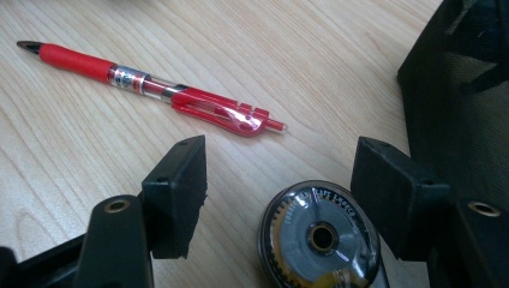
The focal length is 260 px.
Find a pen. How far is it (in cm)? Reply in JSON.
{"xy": [244, 119], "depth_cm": 13.2}
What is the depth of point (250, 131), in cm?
13.2
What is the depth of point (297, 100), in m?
0.15
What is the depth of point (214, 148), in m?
0.13
